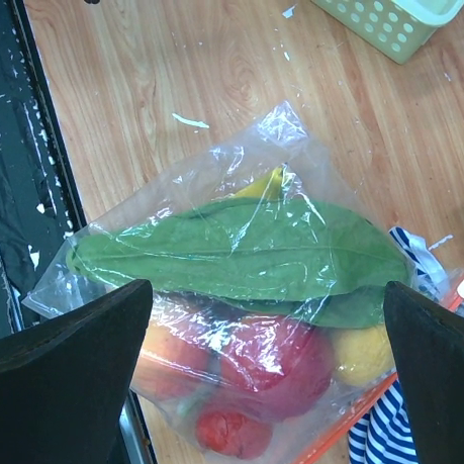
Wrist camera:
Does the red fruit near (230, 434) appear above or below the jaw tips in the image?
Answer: below
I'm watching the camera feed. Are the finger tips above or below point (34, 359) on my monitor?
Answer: above
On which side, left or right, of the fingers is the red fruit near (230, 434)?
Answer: left
